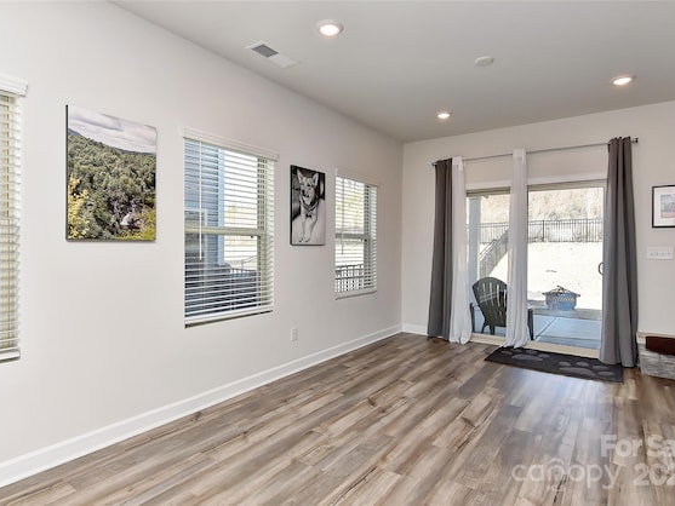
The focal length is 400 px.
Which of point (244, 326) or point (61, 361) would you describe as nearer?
point (61, 361)

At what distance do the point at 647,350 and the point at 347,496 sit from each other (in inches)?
140

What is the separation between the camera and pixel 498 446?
2.55 m

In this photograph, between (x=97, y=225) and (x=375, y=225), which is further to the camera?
(x=375, y=225)

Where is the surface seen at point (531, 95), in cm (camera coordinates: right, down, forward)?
(193, -157, 400)

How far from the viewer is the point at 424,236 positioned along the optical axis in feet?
18.9

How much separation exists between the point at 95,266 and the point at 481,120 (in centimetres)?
431

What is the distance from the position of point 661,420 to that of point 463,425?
57.6 inches

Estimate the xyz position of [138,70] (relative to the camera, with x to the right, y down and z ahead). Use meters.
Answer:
(-1.33, -1.22, 2.70)

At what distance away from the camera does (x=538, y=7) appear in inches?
99.8

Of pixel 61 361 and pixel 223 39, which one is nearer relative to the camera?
pixel 61 361

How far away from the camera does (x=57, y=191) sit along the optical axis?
232 cm

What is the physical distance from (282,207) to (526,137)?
3.25 m

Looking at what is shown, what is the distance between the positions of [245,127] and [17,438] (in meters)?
2.62

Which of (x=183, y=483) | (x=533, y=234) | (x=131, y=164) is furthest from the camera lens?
(x=533, y=234)

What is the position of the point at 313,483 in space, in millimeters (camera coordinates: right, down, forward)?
(-130, 1234, 2151)

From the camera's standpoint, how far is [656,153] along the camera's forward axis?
4.27 metres

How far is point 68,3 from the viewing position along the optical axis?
2.34 meters

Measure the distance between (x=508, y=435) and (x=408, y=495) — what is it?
1.02 meters

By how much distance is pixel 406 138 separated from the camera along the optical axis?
18.5ft

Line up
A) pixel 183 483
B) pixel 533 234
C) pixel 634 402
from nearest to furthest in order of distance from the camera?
pixel 183 483 < pixel 634 402 < pixel 533 234

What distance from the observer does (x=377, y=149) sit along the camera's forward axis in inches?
210

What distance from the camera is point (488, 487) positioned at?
2.11 meters
